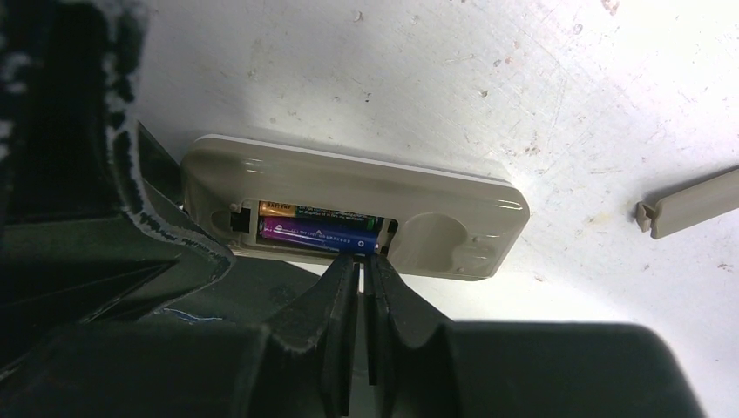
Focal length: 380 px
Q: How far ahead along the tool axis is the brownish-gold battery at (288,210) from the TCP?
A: About 0.5 cm
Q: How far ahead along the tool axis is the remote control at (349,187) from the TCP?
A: About 1.0 cm
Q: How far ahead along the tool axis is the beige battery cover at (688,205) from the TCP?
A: About 2.4 cm
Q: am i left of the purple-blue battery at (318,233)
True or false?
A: False
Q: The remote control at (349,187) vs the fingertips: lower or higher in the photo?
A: Higher
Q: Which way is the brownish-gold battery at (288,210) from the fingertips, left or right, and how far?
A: Left 2.5 cm
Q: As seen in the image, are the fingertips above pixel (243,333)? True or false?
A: True
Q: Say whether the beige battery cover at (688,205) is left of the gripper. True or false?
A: False
